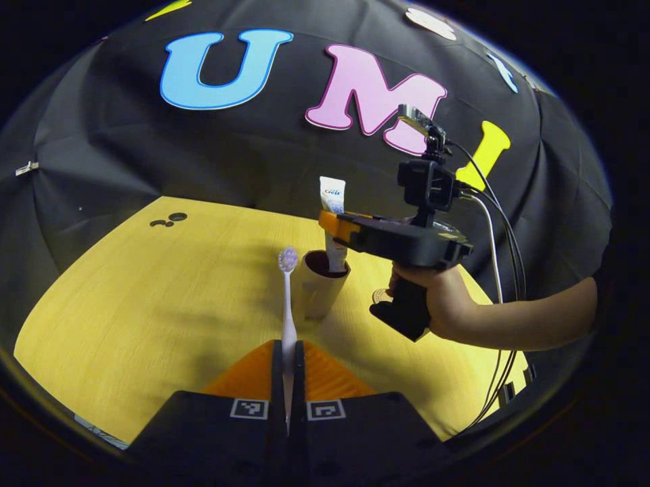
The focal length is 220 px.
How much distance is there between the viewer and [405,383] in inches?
10.27

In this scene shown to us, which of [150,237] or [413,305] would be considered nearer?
[413,305]

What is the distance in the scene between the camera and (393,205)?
653 millimetres

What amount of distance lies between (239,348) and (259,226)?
390 millimetres

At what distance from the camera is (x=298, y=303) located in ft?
1.01

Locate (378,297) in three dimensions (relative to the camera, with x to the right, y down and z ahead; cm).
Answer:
(11.5, 12.7, 43.6)

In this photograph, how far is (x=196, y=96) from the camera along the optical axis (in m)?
0.33

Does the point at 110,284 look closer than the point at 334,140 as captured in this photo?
Yes

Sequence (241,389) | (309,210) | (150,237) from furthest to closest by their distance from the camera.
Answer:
(309,210), (150,237), (241,389)

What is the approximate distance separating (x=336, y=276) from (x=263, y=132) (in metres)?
0.42

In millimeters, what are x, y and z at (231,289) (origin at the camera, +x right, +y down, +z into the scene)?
(-160, 92, 342)

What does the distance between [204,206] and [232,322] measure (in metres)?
0.46

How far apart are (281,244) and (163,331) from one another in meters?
0.35

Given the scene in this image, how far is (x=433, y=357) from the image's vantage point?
32.0cm

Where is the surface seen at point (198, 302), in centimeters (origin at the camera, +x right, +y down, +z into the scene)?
(-19.9, 10.8, 29.0)

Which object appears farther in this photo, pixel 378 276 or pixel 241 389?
pixel 378 276

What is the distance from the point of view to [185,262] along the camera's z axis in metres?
0.36

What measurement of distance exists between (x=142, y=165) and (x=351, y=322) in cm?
69.6

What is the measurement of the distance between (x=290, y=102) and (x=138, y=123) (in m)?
0.41

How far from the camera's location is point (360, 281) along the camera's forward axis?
47.2cm

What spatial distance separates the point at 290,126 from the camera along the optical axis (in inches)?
17.85

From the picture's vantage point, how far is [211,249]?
420 millimetres

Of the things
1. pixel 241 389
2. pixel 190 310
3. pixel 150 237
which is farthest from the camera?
pixel 150 237
